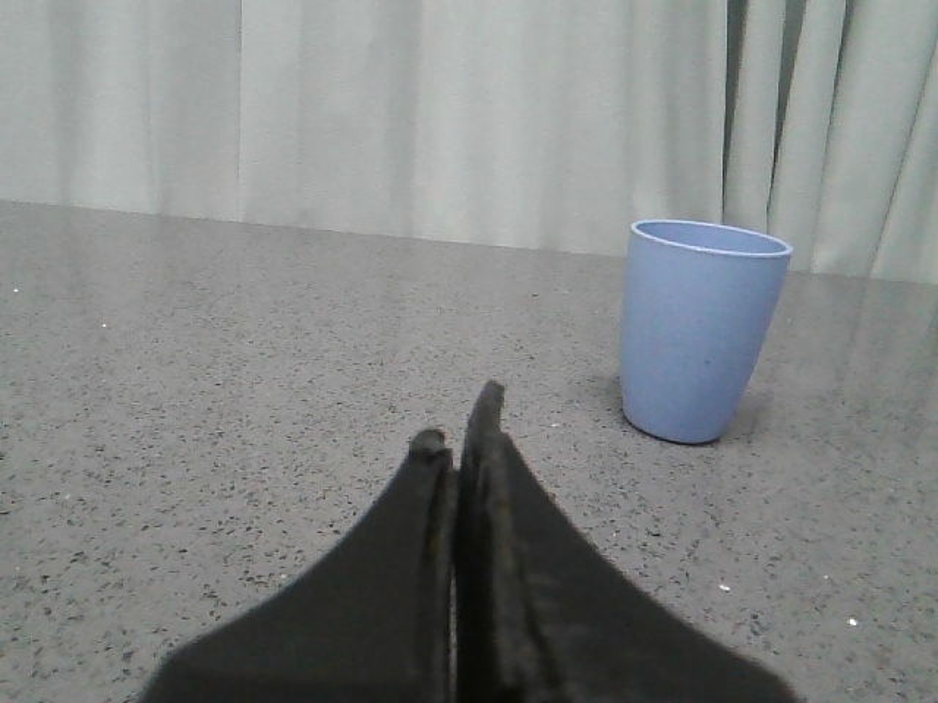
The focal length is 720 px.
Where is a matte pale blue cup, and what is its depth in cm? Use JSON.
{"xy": [699, 330], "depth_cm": 34.3}
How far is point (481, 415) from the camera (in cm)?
12.7
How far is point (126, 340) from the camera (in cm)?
43.9
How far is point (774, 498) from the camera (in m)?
0.33
